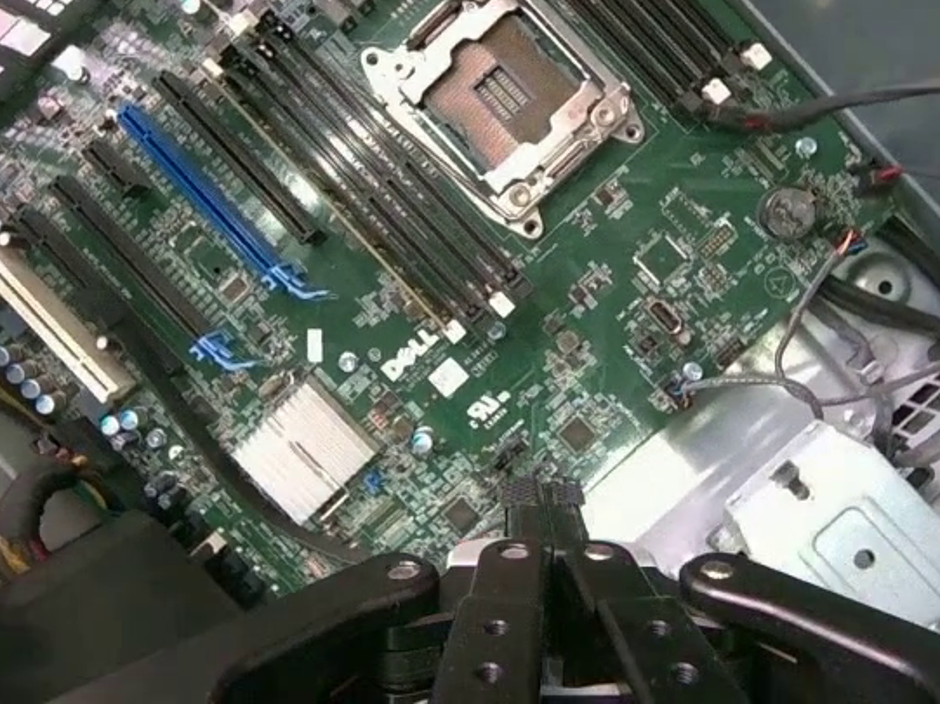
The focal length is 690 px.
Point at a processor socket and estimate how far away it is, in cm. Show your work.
Location: (494, 82)
Edge pixels: (428, 16), (574, 170)
Size in pixels = √((574 - 428)² + (170 - 16)²) = 212 px
True size ≈ 8.6 cm
Distance = focal length · true size / size in pixels = 690 · 8.6 / 212 = 28.0 cm
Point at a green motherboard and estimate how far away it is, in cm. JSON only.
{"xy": [655, 270], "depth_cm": 28.1}
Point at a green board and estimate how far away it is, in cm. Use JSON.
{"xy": [655, 221], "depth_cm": 28.0}
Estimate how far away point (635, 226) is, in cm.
28.1
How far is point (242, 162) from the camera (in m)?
0.274
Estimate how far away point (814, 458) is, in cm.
20.1
